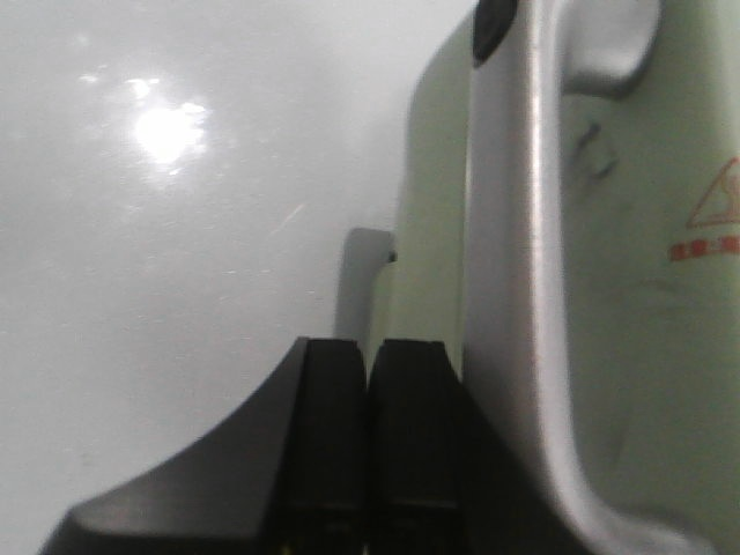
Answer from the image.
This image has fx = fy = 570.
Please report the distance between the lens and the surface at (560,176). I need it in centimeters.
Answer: About 10.9 cm
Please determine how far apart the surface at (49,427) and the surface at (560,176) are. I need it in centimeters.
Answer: About 26.0 cm
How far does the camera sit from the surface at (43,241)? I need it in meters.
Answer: About 0.285 m
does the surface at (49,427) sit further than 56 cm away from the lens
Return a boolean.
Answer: False
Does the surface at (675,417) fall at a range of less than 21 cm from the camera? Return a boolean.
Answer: True
